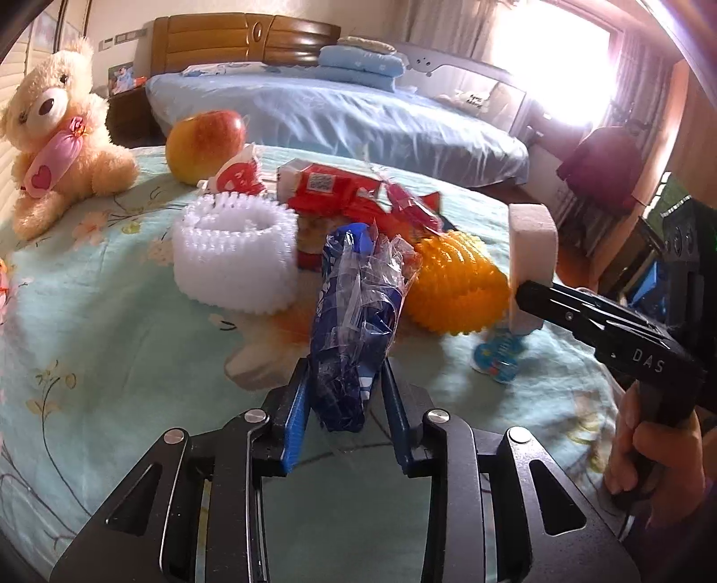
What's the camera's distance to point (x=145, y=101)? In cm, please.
108.6 cm.
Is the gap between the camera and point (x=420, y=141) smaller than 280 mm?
No.
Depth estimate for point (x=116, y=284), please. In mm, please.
150 mm.
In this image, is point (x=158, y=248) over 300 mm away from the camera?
No.
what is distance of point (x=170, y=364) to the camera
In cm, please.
12.7 cm.
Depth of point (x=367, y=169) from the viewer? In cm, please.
34.7 cm.
